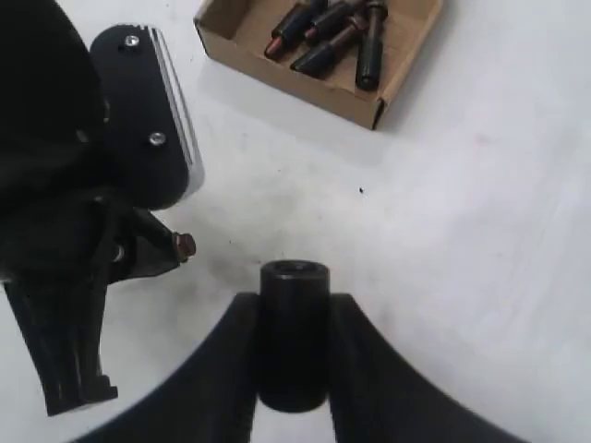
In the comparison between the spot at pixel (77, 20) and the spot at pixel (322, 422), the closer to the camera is the spot at pixel (322, 422).
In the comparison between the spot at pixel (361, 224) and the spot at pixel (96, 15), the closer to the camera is the spot at pixel (361, 224).
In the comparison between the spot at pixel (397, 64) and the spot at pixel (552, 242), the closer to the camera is the spot at pixel (552, 242).
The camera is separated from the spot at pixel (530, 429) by 266 millimeters.
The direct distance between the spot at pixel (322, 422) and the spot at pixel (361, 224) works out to 127 millimeters.
